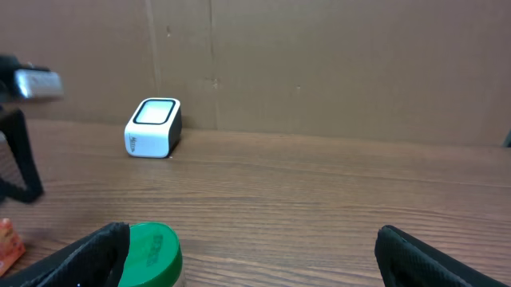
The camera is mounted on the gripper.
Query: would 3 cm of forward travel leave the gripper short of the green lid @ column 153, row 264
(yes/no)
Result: Yes
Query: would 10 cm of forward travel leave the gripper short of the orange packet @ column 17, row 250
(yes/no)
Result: Yes
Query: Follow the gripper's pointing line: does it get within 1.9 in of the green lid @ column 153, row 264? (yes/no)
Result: No
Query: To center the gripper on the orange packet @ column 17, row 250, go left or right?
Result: Left, no doubt.
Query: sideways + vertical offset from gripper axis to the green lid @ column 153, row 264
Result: To center the green lid @ column 153, row 264 on the tool axis, the gripper moves 6.8 cm to the left and 7.8 cm down.
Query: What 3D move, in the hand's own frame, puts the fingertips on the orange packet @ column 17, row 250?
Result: Shift 27.3 cm to the left, 16.6 cm down and 14.4 cm forward.
